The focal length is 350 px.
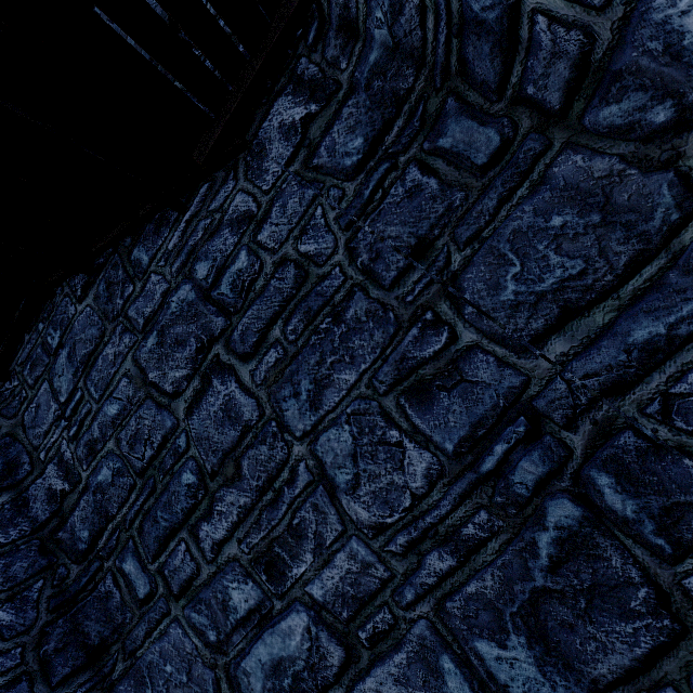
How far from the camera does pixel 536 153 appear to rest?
7.02ft

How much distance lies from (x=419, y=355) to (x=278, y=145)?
2236 millimetres

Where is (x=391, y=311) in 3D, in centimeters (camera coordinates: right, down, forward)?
(32, -25, 248)

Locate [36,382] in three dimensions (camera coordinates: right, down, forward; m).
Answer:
(-3.84, 0.45, 4.29)

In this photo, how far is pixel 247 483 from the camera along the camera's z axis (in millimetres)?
2865

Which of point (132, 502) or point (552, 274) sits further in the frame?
point (132, 502)

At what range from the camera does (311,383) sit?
270 centimetres

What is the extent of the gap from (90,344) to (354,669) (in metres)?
4.00

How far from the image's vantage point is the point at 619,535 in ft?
6.07

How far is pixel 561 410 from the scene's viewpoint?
2008 mm

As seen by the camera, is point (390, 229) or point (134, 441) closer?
point (390, 229)

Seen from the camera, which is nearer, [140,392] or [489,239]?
[489,239]

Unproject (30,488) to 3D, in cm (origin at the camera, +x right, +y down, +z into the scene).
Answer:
(-366, 165, 402)

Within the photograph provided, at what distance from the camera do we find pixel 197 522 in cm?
304

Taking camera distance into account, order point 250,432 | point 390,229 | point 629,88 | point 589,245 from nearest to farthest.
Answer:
point 629,88 → point 589,245 → point 390,229 → point 250,432

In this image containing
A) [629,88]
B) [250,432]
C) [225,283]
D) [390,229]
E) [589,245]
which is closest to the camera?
[629,88]

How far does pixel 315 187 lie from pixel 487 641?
334 centimetres

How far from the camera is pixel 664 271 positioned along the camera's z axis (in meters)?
1.87

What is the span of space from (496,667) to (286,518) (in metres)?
1.59

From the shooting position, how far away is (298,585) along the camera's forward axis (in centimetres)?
259

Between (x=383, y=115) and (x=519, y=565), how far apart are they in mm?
3196

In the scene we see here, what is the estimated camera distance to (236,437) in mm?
2951

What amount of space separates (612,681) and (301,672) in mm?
1960
